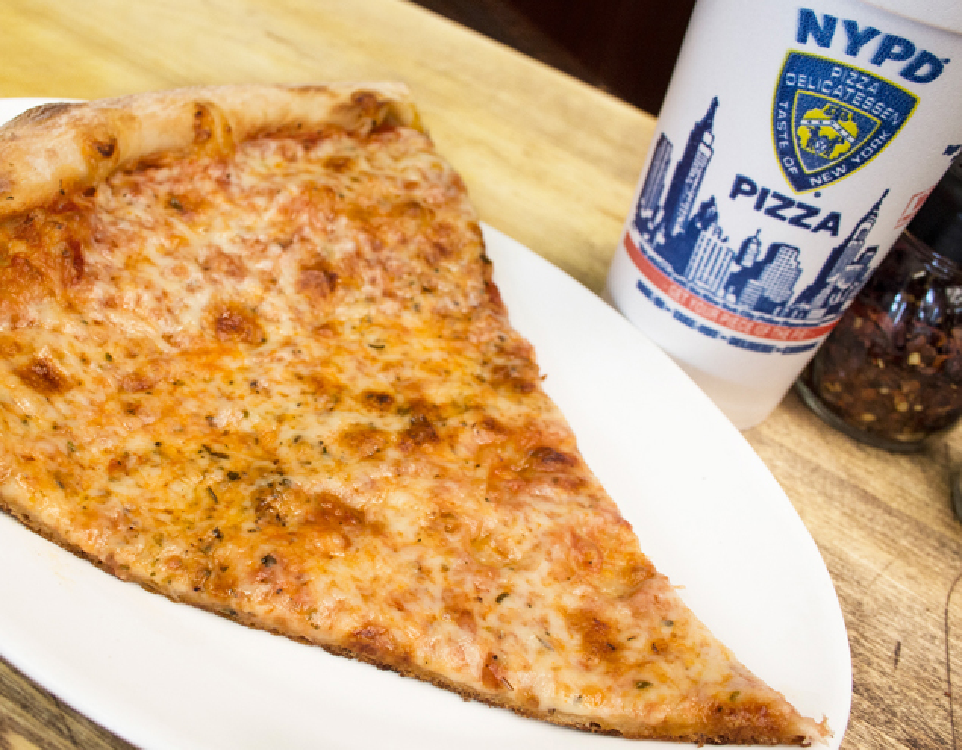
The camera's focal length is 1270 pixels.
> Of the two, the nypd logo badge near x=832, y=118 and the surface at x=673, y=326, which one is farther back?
surface at x=673, y=326
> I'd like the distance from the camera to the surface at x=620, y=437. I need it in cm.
47.7
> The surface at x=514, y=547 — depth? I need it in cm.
42.3
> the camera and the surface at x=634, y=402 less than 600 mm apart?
yes
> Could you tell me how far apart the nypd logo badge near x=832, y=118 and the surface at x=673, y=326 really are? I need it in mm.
112
